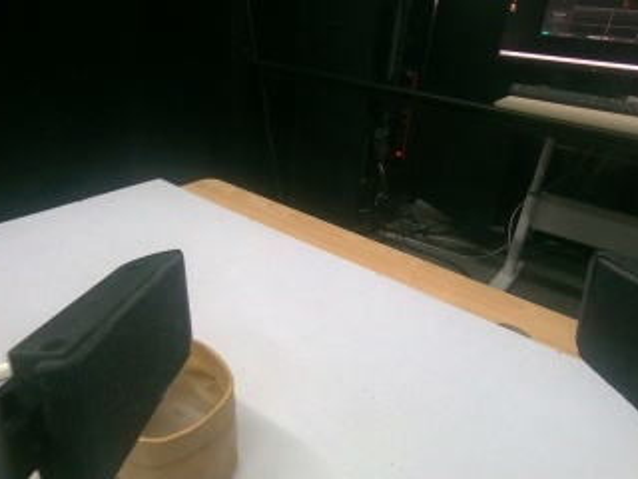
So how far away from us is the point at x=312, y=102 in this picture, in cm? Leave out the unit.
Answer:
150.7
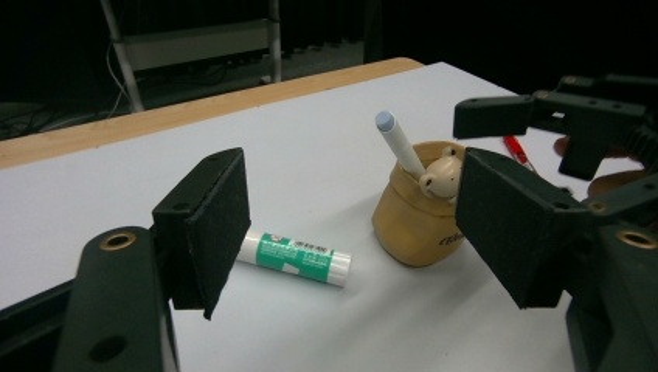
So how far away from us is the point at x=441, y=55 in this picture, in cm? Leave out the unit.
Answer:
127.4
